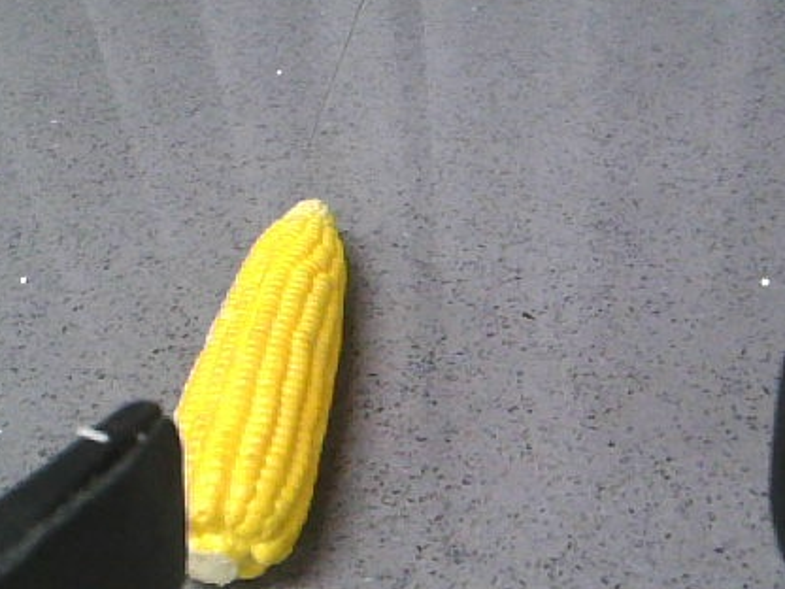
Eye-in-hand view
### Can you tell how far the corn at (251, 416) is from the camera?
The distance from the camera to the corn at (251, 416) is 299 mm.

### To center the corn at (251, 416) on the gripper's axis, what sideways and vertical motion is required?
The in-plane displacement from the gripper axis to the corn at (251, 416) amounts to 73 mm left and 97 mm down.

